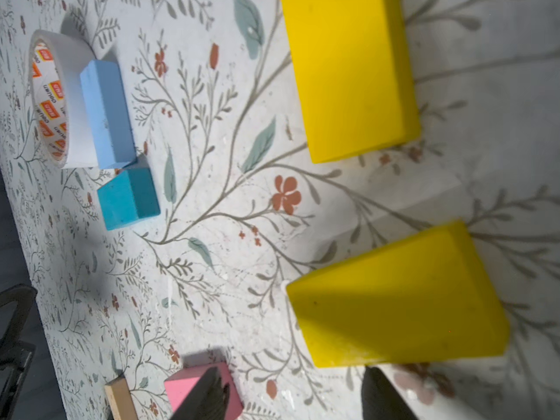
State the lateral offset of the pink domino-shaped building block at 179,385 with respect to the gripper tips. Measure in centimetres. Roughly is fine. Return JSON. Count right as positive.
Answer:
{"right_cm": -7}
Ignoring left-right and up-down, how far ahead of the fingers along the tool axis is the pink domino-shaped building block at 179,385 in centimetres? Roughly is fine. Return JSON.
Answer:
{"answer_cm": 6}
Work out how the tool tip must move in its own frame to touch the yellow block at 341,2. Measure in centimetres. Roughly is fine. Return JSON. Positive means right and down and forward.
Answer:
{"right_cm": 1, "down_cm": -10, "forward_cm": 3}
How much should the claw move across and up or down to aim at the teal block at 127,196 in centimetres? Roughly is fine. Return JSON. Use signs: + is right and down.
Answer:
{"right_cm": -11, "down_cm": -2}
